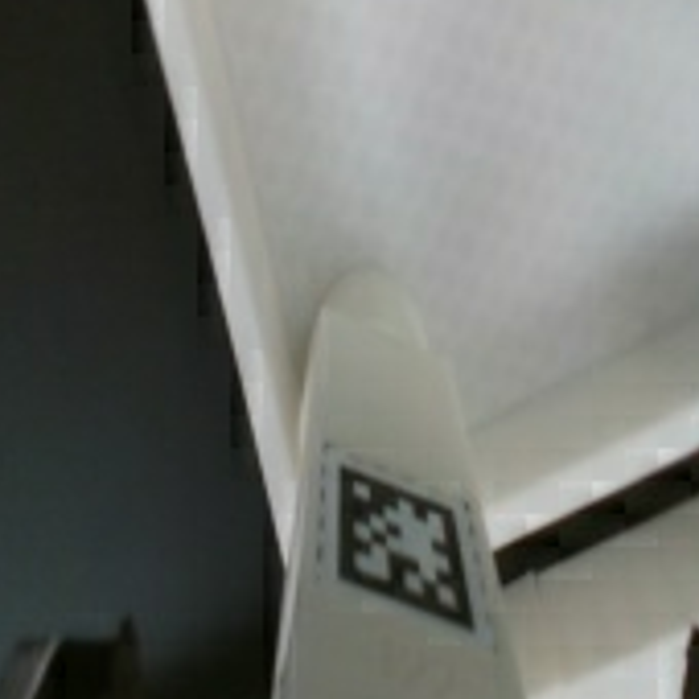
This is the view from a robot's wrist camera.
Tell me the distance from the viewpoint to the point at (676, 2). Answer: 0.159 m
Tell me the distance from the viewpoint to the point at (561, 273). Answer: 0.173 m
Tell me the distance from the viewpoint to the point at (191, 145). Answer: 0.140 m
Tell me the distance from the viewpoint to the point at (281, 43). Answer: 0.162 m
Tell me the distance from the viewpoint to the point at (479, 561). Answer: 0.103 m
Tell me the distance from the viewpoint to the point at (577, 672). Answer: 0.169 m
